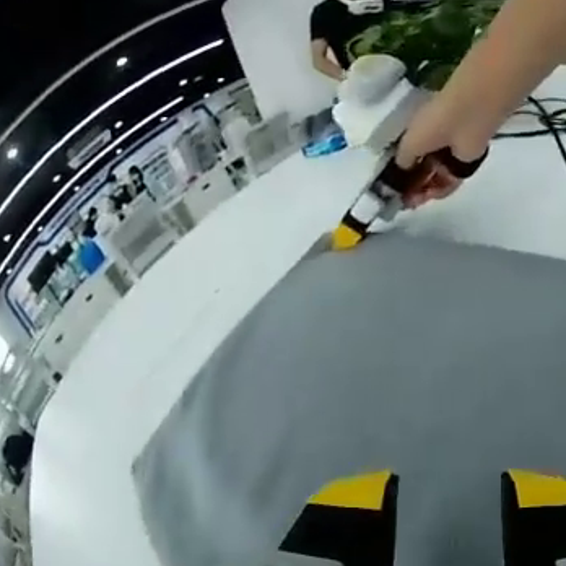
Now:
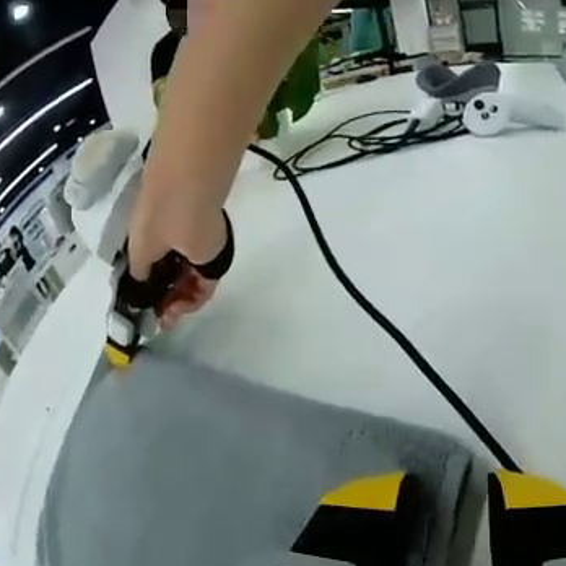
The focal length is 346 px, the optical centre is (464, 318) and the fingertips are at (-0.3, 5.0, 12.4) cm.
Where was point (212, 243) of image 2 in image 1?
[479, 148]
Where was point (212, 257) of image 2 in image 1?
[474, 159]
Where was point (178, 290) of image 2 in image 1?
[426, 182]
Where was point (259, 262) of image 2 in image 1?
[481, 193]
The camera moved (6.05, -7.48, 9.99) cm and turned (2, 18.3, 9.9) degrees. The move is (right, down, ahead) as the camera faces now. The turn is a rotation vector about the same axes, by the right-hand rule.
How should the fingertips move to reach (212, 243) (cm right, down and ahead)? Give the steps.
Same point in image 1: (479, 148)
Lens distortion: too large to triangulate
Depth by eye ≈ 15.2 cm
Right of the camera ≈ -14.1 cm
Down from the camera ≈ -4.2 cm
Offset = (right, down, depth) − fingertips = (-14.1, -4.2, 15.2) − (-0.3, 5.0, 12.4) = (-13.8, -9.2, 2.8) cm
Would closing now pinch that exact spot? no
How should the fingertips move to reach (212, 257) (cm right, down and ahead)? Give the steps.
Same point in image 1: (474, 159)
Lens distortion: too large to triangulate
Depth by eye ≈ 16.4 cm
Right of the camera ≈ -15.1 cm
Down from the camera ≈ -3.6 cm
Offset = (right, down, depth) − fingertips = (-15.1, -3.6, 16.4) − (-0.3, 5.0, 12.4) = (-14.8, -8.6, 4.0) cm
Would closing now pinch that exact spot? no
